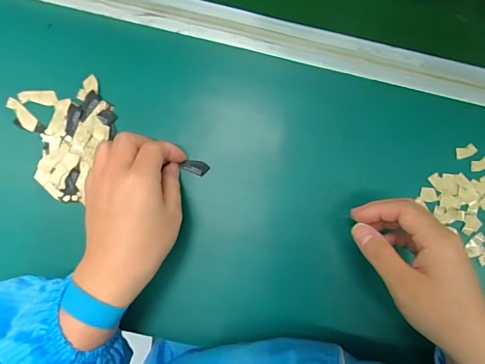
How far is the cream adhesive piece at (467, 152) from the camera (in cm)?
38.5
